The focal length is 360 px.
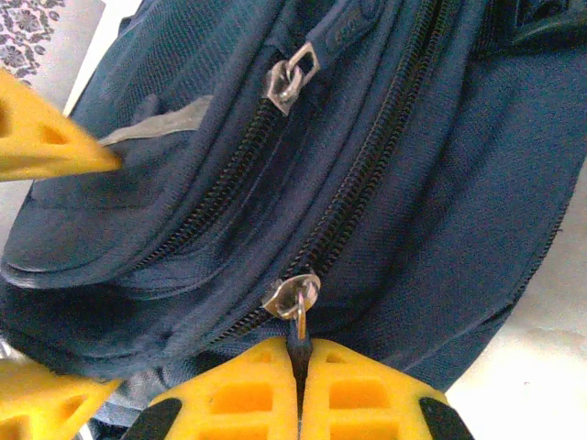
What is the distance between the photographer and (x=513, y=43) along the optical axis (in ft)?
0.36

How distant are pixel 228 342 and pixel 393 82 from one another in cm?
7.8

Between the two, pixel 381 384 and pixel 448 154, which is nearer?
pixel 381 384

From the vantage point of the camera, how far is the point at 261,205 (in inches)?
3.49

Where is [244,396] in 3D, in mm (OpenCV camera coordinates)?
(-10, 34, 71)

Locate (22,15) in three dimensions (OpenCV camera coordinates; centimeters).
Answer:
(-41.3, -31.8, 54.5)

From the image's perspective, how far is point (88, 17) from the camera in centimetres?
60.2

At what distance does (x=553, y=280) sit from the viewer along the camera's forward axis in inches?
6.07

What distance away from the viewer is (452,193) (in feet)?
0.33

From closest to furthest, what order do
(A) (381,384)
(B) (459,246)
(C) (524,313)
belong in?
1. (A) (381,384)
2. (B) (459,246)
3. (C) (524,313)

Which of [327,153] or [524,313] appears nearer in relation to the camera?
[327,153]

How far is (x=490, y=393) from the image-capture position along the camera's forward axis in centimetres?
15.5

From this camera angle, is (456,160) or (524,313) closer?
(456,160)

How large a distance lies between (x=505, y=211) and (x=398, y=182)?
32mm

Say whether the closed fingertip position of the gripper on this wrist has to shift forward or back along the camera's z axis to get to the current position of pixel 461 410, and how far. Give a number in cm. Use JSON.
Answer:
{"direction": "forward", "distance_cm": 6.6}

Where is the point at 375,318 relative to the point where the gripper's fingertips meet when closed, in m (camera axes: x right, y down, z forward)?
(0.021, -0.010, 0.002)

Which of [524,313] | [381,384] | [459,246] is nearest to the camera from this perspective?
[381,384]

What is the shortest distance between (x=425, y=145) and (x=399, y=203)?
1.7 cm

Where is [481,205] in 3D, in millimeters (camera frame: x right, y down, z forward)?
(51, -5, 98)

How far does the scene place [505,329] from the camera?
15.8 cm

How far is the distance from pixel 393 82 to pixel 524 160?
44 millimetres

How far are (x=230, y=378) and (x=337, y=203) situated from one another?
4.4cm

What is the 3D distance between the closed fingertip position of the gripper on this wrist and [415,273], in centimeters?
3.9

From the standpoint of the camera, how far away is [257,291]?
8.3cm

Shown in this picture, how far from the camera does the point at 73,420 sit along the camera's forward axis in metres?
0.09

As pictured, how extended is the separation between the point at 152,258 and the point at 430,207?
0.252ft

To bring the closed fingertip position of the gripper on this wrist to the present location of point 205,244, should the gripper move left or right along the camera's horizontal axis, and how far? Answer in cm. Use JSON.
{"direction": "left", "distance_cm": 2.3}
